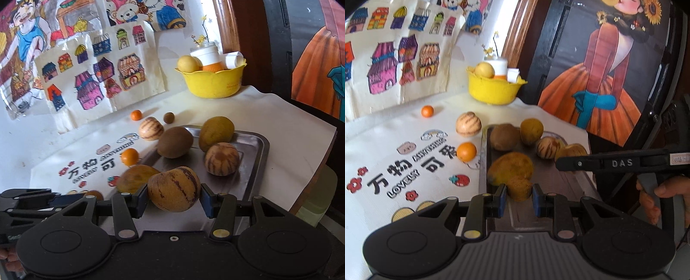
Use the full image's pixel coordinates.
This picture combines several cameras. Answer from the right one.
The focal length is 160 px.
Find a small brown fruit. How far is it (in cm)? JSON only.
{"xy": [519, 188], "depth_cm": 14.0}
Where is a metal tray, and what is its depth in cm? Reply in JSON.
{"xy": [560, 185], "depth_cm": 27.7}
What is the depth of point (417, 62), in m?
0.29
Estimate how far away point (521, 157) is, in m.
0.23
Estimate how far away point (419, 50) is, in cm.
27.6
